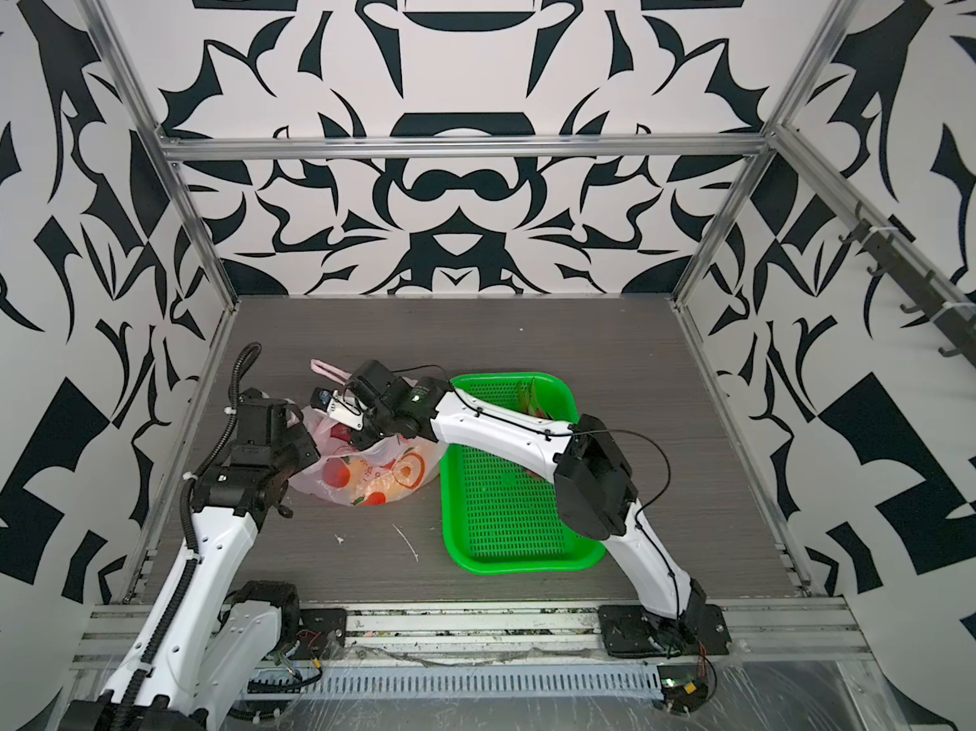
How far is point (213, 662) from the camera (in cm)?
52.3
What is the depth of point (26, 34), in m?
0.673
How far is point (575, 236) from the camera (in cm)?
116.6
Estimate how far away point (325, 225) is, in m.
1.128
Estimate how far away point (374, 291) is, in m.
1.274
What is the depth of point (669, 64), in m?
0.859
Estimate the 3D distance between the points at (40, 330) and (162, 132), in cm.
47.6
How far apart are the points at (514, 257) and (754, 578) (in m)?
0.814
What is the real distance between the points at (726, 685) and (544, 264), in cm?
89.2
